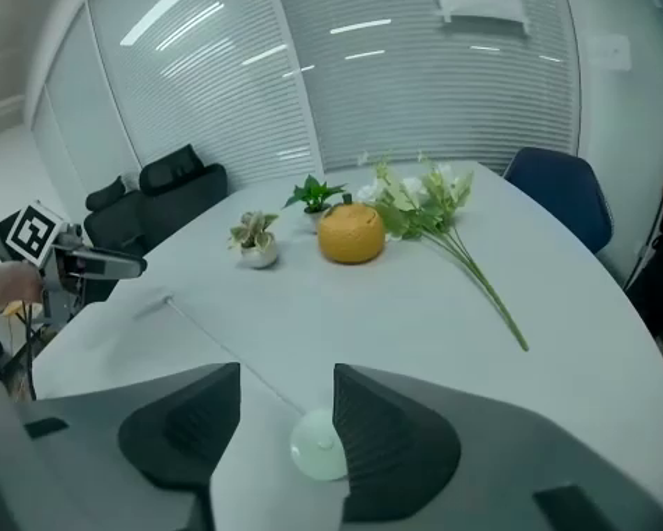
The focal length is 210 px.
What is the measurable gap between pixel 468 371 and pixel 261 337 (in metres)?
0.205

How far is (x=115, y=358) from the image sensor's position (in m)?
0.192

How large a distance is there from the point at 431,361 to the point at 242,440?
17.4 cm

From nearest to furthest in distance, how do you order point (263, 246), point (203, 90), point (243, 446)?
1. point (243, 446)
2. point (263, 246)
3. point (203, 90)

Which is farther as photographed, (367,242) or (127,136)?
(127,136)

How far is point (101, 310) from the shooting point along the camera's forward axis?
0.285 m

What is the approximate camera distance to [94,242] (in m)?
0.876

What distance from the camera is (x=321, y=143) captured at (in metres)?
0.769

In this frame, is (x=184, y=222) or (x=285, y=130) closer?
(x=285, y=130)

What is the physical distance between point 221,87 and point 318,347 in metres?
1.031

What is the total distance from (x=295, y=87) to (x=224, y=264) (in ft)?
2.381

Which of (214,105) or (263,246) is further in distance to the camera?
(214,105)

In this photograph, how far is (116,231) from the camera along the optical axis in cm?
92.7

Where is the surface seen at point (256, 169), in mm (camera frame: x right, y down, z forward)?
(-327, -436, 857)

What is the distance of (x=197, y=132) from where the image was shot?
0.768 m

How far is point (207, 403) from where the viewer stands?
6.2 cm

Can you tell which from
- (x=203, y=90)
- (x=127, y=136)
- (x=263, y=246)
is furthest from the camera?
(x=127, y=136)

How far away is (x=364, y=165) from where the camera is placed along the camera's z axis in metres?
0.795

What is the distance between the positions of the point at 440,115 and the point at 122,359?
104.8 cm

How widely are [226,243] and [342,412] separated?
17.24 inches

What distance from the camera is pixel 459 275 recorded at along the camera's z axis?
0.255 m

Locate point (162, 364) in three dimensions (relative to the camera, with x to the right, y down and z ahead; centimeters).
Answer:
(-20.0, 12.5, 19.2)

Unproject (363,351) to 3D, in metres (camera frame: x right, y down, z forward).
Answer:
(0.032, 0.081, 0.195)
